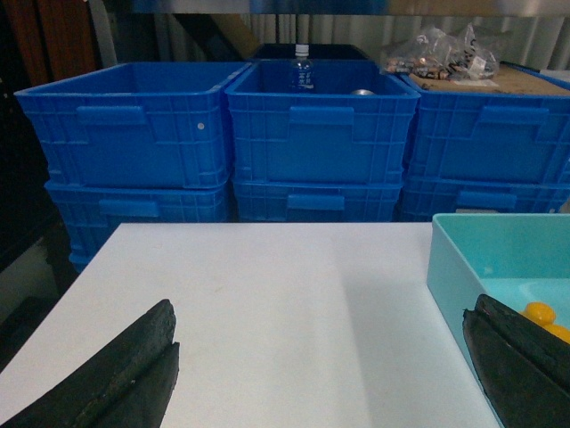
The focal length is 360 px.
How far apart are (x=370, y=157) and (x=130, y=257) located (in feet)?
1.388

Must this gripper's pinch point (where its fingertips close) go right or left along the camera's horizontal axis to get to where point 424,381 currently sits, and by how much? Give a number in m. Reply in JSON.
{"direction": "right", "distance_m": 0.123}

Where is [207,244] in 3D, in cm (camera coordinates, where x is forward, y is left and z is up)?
(57.4, 13.7, -3.4)

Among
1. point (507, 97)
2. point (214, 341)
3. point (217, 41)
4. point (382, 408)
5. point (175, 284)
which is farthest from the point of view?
point (217, 41)

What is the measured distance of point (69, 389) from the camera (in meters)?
0.067

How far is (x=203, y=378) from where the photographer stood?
1.190 ft

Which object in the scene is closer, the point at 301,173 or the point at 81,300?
the point at 81,300

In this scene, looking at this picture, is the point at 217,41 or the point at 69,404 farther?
the point at 217,41

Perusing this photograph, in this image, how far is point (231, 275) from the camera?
0.510m

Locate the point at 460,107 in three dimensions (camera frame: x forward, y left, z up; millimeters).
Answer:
(610, -285, 197)

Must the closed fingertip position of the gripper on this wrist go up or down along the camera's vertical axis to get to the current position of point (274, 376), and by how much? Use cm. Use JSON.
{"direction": "down", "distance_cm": 13.3}

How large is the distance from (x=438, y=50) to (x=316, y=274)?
1.931 ft

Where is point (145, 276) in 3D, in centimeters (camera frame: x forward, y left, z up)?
(50.6, 20.8, -7.6)

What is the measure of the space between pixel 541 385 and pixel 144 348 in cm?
8.8

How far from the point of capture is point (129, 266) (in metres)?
0.525

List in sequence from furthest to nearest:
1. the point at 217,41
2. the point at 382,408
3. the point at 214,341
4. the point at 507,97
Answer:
the point at 217,41, the point at 507,97, the point at 214,341, the point at 382,408

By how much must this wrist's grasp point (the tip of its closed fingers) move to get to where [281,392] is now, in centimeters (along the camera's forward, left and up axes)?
(24.9, 2.0, -14.3)

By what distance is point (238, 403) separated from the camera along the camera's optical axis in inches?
13.35

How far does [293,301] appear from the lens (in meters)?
0.463

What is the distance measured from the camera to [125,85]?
2.797ft

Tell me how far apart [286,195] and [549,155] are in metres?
0.475

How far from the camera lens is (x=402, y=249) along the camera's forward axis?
56.6 centimetres

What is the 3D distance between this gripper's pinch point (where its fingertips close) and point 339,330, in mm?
337

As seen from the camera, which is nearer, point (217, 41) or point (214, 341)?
point (214, 341)

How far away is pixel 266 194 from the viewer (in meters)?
0.664

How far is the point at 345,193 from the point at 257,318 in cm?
30.8

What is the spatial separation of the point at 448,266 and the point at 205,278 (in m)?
0.316
